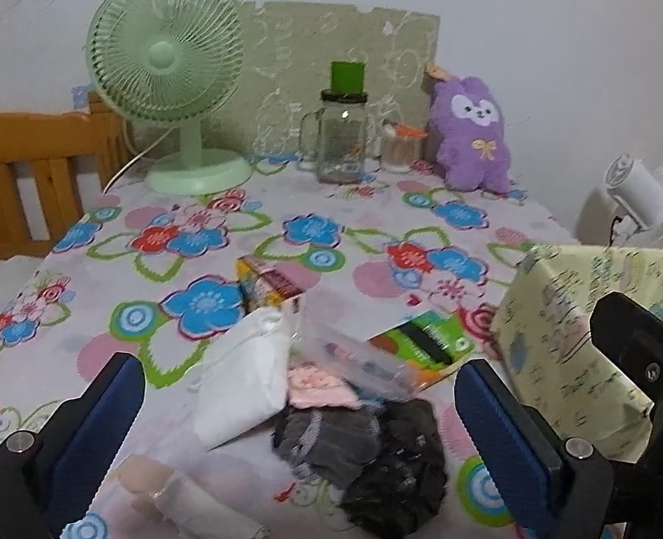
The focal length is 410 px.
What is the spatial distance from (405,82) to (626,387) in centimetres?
64.4

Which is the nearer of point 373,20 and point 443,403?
point 443,403

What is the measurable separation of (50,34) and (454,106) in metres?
0.749

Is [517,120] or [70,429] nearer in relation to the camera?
[70,429]

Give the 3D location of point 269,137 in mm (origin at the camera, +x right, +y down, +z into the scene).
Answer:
(-111, -238, 709)

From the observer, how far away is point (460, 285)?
1.350 ft

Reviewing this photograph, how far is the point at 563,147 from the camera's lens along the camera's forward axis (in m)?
0.767

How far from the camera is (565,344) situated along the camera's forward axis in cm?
22.7

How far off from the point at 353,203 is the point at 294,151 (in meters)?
0.228

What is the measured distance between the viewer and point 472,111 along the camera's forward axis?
2.036ft

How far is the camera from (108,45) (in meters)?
0.397

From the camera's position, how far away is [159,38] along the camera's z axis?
395 mm

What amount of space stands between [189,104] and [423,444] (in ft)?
1.522

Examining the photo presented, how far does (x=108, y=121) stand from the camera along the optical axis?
0.607 m

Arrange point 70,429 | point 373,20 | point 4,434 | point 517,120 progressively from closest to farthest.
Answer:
point 70,429 → point 4,434 → point 373,20 → point 517,120

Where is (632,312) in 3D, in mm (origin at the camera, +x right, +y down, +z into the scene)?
(90, 14, 98)

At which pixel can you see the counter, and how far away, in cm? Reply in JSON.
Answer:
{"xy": [174, 244], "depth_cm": 44.4}

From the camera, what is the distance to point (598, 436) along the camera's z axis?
0.601 feet
